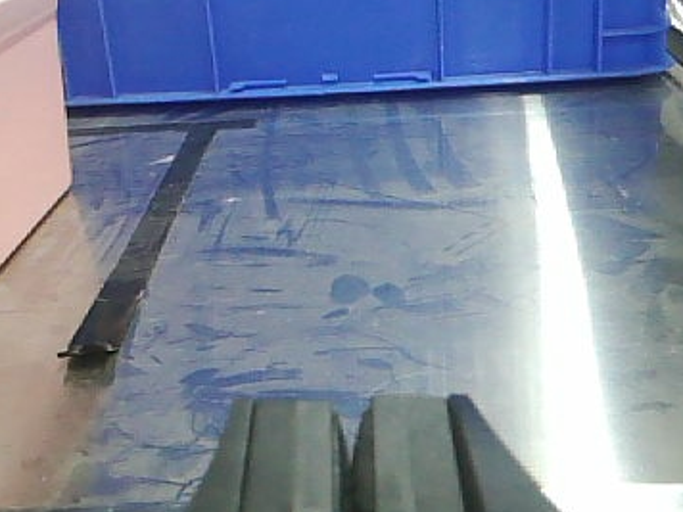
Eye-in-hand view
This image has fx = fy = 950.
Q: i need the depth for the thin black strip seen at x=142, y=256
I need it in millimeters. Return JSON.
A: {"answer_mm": 384}
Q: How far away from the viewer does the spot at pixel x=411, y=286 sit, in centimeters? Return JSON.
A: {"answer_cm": 34.1}
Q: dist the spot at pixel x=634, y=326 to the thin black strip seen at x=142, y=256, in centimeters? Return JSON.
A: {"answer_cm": 19.1}
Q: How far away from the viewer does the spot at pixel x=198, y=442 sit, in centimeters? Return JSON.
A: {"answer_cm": 27.1}
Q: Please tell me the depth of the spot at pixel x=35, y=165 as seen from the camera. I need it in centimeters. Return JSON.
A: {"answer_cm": 41.7}
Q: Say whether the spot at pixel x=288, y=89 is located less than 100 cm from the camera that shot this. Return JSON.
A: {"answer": true}
